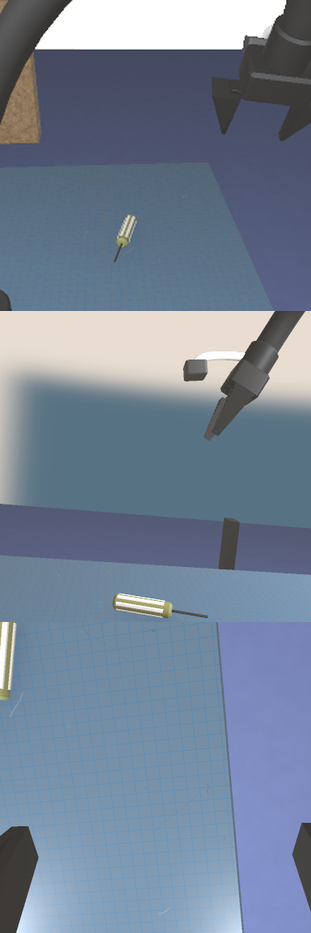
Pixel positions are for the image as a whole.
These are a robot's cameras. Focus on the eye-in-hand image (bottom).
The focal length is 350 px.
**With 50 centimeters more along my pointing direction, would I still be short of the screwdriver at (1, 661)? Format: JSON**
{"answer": false}

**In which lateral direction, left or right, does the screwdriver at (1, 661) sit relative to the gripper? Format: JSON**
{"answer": "left"}

